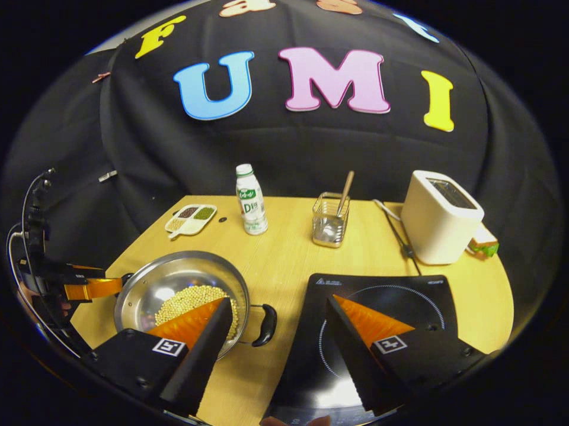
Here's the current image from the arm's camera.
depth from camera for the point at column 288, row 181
Close to 77.6 centimetres.
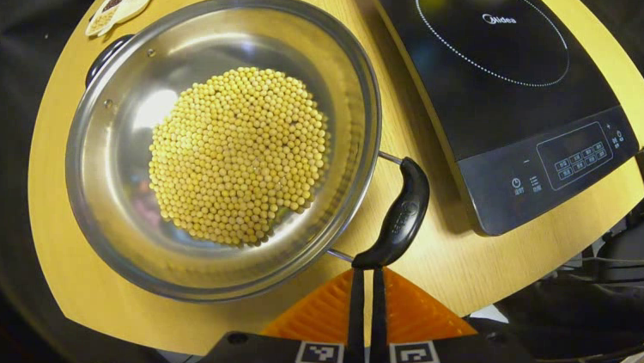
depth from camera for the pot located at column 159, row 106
Close to 24.3 centimetres.
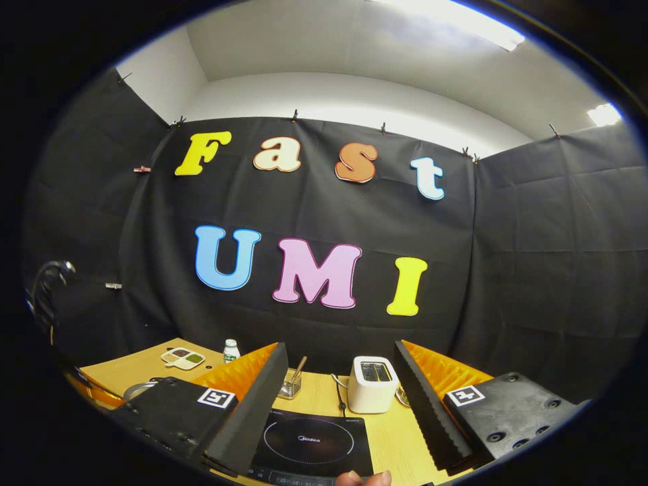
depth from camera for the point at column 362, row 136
Close to 115.7 centimetres.
